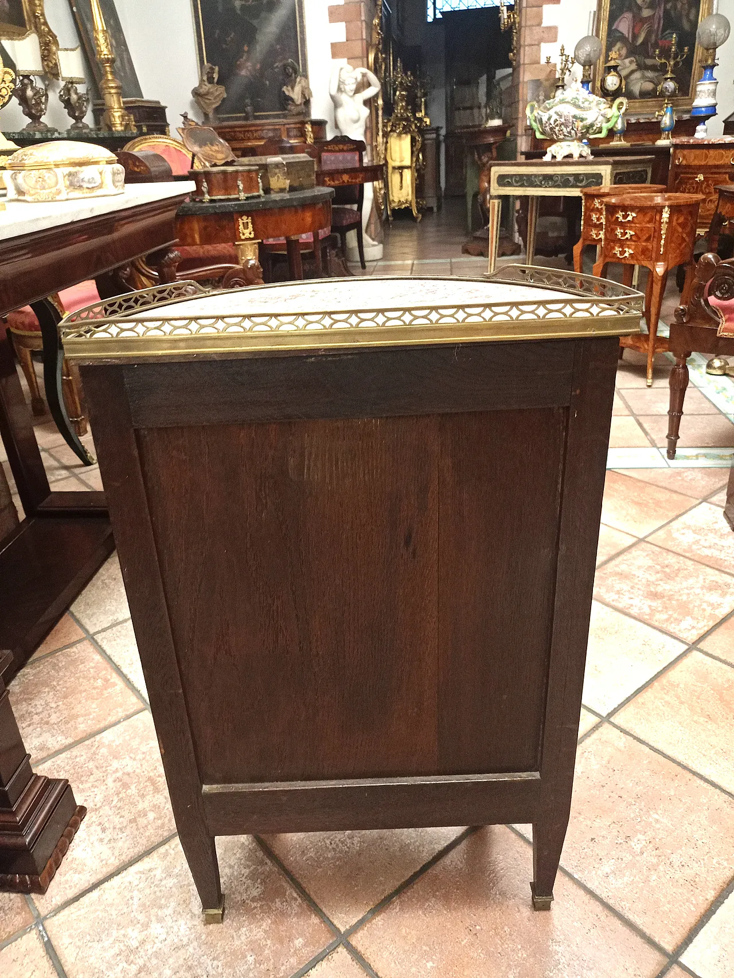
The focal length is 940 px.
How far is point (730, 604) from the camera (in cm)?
218.3
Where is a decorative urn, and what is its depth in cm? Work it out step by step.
Location: (573, 120)
Edges: (534, 131), (627, 106)
Size in pixels = √((627 - 534)² + (131 - 106)²) = 96 px
True size ≈ 46.1 cm
Distance from the camera = focal length · true size / size in pixels = 940 · 46.1 / 96 = 451.4 cm
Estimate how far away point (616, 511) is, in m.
2.599
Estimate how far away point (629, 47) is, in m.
6.018
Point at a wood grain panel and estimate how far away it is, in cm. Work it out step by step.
Location: (497, 584)
Edges: (485, 769), (506, 411)
Size in pixels = √((506 - 485)² + (769 - 411)²) = 359 px
True size ≈ 49.4 cm
Distance from the camera = focal length · true size / size in pixels = 940 · 49.4 / 359 = 129.3 cm
